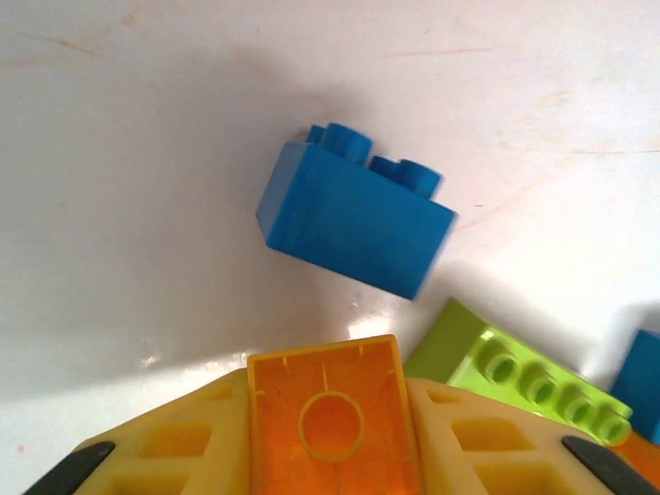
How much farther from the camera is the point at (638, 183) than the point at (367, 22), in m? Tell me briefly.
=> The point at (638, 183) is 0.031 meters farther back.
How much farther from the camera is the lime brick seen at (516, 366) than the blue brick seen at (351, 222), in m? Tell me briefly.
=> The lime brick seen at (516, 366) is 0.030 meters farther back.
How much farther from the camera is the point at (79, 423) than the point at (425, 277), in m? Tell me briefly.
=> The point at (79, 423) is 0.024 meters farther back.
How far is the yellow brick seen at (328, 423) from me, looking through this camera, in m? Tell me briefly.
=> Depth: 0.079 meters.
